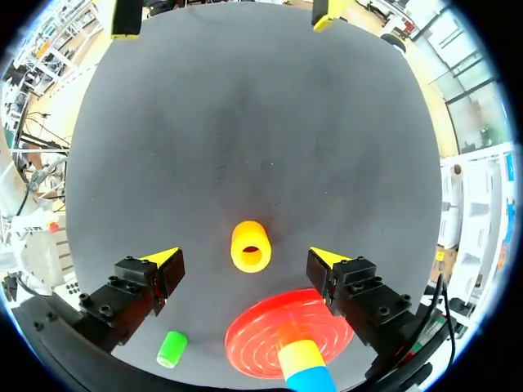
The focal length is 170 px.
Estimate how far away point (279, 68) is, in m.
0.163
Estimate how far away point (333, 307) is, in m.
0.061
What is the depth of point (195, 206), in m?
0.156
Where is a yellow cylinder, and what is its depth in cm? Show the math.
Pixel: (249, 241)
Edges: (231, 246), (270, 246)
Size in pixels = 270 - 231 = 39 px
Actual size ≈ 2.5 cm
Depth = focal length · actual size / size in pixels = 170 · 2.5 / 39 = 10.9 cm
